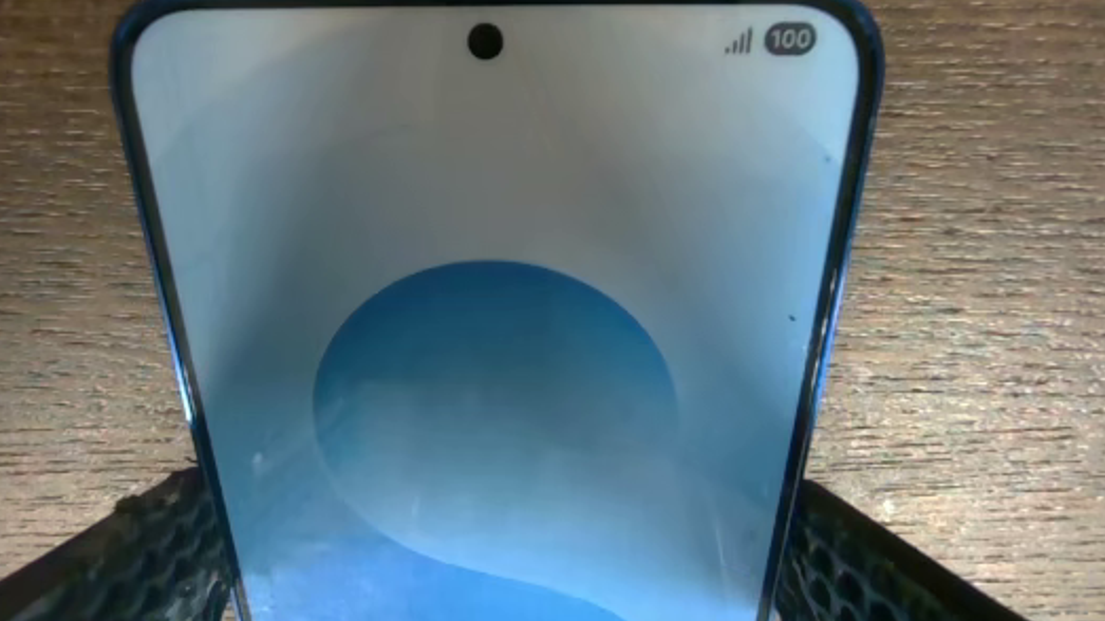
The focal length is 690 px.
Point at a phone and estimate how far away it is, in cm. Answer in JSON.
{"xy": [497, 186], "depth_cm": 6.9}
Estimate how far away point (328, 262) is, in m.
0.074
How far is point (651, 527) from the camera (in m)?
0.087
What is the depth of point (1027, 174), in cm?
8.0
